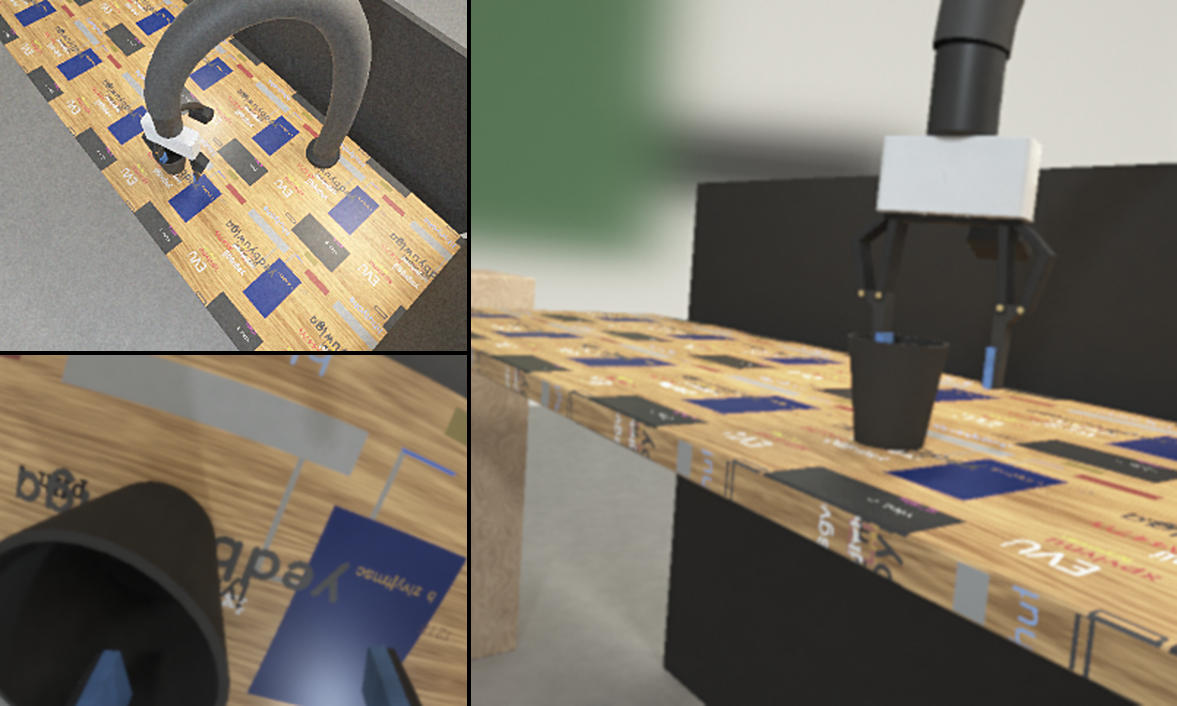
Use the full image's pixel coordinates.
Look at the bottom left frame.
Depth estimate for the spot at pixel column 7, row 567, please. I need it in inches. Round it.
~4 inches
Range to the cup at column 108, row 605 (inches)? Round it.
~7 inches
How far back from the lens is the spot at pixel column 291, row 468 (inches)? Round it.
~6 inches
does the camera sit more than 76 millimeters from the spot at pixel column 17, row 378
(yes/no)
yes
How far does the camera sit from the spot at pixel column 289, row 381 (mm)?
~152 millimeters
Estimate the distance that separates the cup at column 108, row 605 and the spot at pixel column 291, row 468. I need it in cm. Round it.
~10 centimeters
